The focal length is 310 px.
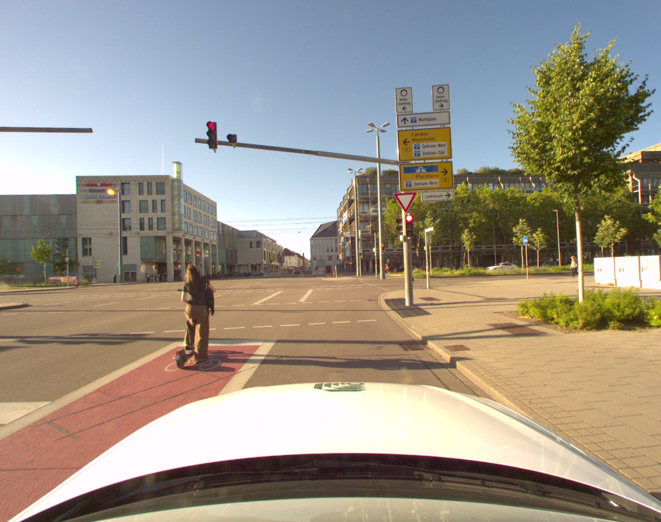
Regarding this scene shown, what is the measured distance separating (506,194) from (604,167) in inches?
2352

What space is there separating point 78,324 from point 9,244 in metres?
74.8

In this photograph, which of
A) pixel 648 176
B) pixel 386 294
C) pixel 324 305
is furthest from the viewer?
pixel 648 176

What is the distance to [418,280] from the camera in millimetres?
26118

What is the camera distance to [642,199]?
6711 centimetres

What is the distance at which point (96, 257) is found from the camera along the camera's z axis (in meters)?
61.2

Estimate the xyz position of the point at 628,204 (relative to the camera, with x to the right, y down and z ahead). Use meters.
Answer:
(57.22, -10.60, 58.68)

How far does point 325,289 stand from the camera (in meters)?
19.8

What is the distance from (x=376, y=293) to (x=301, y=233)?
22.7 meters

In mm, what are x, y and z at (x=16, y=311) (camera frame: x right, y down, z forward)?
(-12040, 1930, 12134)

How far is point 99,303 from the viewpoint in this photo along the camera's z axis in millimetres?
14555

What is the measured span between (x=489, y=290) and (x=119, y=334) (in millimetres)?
15060

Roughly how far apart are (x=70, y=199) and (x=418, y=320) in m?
76.3

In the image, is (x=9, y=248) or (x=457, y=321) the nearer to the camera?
(x=457, y=321)

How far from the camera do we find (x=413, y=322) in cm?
796

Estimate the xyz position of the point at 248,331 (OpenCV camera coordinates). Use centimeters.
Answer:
(-191, 165, 734)

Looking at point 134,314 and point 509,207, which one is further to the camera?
point 509,207

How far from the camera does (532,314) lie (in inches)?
304

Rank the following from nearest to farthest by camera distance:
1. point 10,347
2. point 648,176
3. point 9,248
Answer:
point 10,347 < point 9,248 < point 648,176

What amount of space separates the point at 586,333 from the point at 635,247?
295 feet

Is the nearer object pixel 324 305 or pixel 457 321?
pixel 457 321

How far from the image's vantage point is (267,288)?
22663 millimetres

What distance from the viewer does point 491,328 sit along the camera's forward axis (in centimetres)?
664
